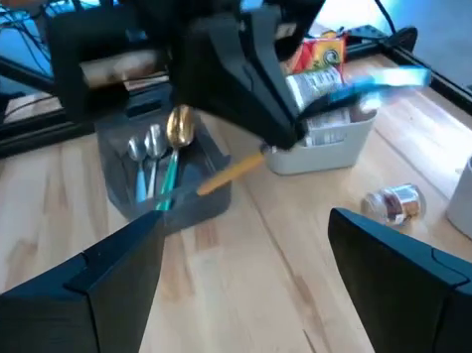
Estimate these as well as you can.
Taken left-right from the claw, the utensil located at column 157, row 145 is located 10.7 centimetres left.
Counting only the direction the gripper points, the utensil located at column 157, row 145 is ahead of the jaw tips by 36.1 centimetres.
